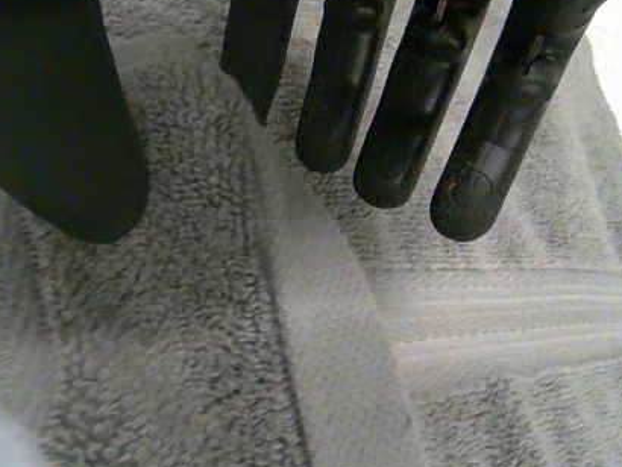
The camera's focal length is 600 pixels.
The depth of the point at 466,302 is 18.9 cm.
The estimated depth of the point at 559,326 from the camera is 21.8 cm.
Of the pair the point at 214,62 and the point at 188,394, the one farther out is the point at 214,62.
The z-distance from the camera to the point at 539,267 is 22.3 cm.
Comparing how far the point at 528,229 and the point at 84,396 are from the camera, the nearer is the point at 84,396.
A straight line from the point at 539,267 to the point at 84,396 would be 17.0 cm long.
